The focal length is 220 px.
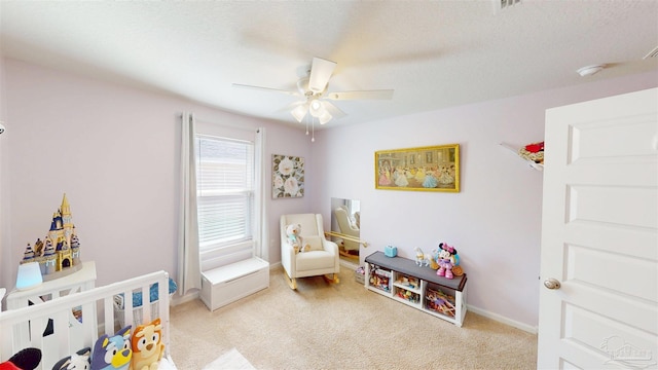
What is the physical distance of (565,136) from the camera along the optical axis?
1.11 meters

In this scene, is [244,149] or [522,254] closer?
[522,254]

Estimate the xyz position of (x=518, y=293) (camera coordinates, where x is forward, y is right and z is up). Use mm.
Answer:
(2059, 1813, -1037)

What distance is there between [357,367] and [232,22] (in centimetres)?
239

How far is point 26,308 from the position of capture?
38.2 inches

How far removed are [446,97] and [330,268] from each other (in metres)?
2.36

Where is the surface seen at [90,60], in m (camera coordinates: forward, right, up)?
(1.51, -1.67, 0.88)

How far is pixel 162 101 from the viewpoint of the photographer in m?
2.21

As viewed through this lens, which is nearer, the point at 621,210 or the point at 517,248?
the point at 621,210

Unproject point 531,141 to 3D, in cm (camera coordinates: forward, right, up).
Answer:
(196, 184, 40)

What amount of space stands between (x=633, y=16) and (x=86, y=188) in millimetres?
3710

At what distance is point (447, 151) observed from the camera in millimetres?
2406

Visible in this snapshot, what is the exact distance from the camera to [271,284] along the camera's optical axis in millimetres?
2826

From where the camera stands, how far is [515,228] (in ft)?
6.75

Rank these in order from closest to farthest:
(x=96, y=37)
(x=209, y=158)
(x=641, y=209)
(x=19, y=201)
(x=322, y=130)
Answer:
(x=641, y=209)
(x=96, y=37)
(x=19, y=201)
(x=209, y=158)
(x=322, y=130)

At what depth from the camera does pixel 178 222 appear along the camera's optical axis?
2.34 m

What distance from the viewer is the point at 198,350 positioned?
174 cm

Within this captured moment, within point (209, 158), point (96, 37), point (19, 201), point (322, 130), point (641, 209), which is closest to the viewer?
point (641, 209)

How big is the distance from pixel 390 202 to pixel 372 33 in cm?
211

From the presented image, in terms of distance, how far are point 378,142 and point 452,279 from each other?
1.83 metres

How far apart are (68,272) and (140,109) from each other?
1462 mm

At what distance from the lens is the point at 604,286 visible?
3.29ft
